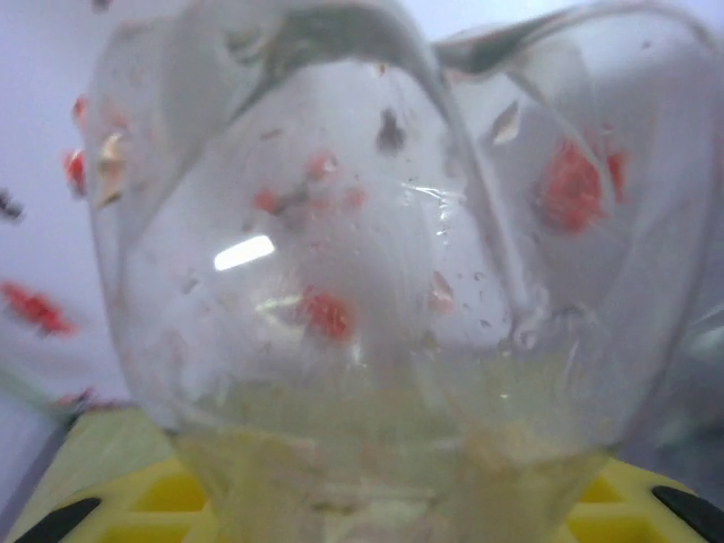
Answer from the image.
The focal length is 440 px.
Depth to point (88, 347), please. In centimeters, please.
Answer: 68.5 cm
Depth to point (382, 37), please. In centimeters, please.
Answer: 22.2 cm
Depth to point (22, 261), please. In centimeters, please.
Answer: 56.9 cm
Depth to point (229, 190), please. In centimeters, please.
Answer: 22.8 cm
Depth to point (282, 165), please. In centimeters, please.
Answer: 22.9 cm
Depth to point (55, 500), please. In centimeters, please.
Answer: 67.9 cm
